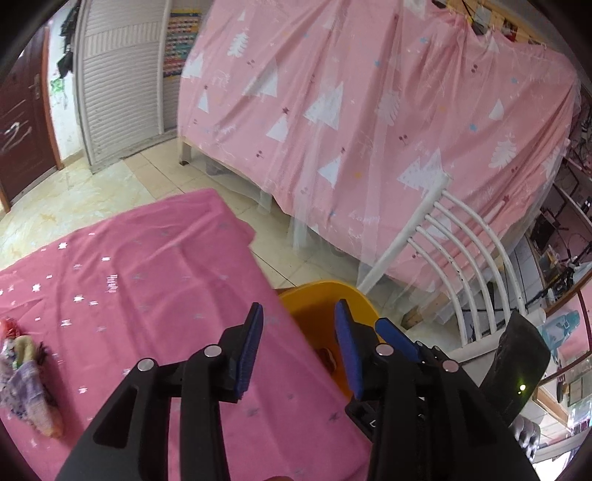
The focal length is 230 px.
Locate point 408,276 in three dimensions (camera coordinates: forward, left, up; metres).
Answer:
(0.906, -0.484, -0.106)

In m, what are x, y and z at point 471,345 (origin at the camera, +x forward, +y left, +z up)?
(0.318, -0.338, -0.181)

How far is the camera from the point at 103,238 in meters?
0.21

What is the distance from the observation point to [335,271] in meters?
1.26

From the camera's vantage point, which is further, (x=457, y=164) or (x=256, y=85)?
(x=256, y=85)

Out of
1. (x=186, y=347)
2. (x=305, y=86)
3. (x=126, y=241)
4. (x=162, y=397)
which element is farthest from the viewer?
(x=305, y=86)

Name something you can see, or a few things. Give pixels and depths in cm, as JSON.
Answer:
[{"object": "pink star-printed tablecloth", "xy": [155, 266], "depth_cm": 21.4}]

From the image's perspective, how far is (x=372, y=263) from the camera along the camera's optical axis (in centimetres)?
97.8

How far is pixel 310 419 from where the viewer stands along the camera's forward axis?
6.26 inches

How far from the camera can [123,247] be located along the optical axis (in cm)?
21.4

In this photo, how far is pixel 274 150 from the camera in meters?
1.04

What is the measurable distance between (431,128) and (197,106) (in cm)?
133.2

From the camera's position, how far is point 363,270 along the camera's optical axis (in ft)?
3.34

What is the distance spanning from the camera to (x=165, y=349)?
168 millimetres

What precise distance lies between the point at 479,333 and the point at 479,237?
22.06 inches

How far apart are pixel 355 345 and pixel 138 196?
5.485ft

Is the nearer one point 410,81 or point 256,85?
point 410,81

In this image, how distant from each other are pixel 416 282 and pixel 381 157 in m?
0.56
